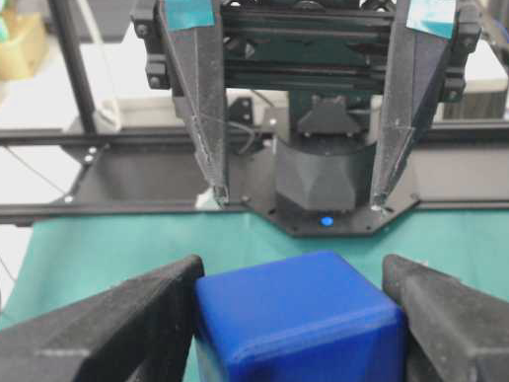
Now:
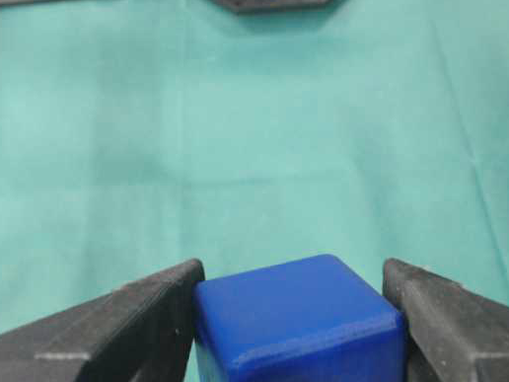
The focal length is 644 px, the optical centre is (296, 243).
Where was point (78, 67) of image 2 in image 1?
hidden
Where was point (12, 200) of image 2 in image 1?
out of view
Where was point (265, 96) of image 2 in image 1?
hidden
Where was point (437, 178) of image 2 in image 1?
out of view
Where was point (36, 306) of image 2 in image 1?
out of view
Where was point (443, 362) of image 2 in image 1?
on the gripper
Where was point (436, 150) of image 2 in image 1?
out of view
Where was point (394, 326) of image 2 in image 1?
on the gripper
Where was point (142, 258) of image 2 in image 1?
out of view
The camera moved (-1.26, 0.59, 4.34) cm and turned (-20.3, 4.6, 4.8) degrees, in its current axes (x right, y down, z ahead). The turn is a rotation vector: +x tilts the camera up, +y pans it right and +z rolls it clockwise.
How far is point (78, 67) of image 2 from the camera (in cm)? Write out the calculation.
In image 1: hidden, so can't triangulate
Estimated depth: about 47.8 cm
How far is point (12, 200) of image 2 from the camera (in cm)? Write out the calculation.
In image 1: out of view, so can't triangulate
Estimated depth: about 43.3 cm
